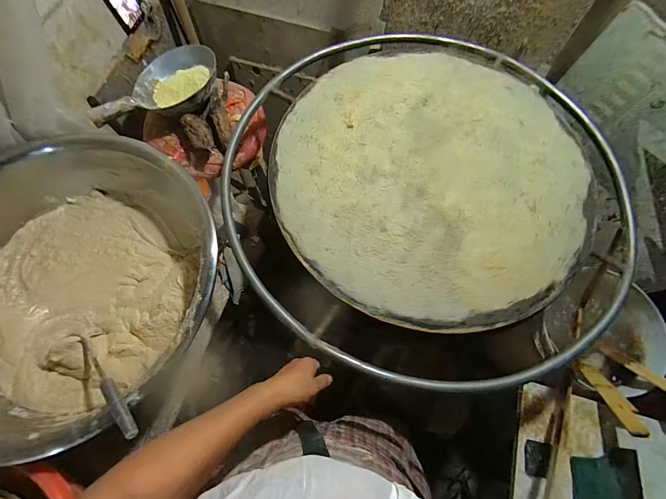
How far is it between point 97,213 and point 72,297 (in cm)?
20.7

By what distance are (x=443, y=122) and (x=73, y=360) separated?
0.89 meters

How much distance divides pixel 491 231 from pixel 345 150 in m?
0.32

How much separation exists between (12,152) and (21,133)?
0.05 m

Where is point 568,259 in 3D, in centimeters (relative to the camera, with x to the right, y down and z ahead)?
(42.7, 1.8, 55.7)

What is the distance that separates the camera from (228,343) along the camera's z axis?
3.978ft

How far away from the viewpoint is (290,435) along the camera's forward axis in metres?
0.48

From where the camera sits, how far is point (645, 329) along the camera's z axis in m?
0.70

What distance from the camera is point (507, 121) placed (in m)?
0.66

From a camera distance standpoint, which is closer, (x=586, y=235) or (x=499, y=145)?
(x=586, y=235)

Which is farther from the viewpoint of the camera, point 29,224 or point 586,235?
point 29,224

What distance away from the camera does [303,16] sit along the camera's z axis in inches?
37.74

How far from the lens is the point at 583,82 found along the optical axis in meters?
0.81

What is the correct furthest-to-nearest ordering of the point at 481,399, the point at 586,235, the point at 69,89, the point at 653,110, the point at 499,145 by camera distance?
the point at 481,399 → the point at 69,89 → the point at 653,110 → the point at 499,145 → the point at 586,235

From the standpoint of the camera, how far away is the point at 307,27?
0.98 metres

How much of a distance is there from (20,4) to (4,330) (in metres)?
0.63

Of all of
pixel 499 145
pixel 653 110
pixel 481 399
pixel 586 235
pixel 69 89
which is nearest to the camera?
pixel 586 235

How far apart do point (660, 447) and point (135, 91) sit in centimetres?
142.2

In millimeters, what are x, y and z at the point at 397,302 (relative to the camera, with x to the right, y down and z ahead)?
(111, 92, 529)

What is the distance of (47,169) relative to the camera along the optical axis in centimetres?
70.4

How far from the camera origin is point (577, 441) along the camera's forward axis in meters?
0.61

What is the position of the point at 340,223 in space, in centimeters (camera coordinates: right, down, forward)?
(1.4, -4.9, 57.3)

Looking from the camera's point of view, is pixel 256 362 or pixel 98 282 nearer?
pixel 98 282
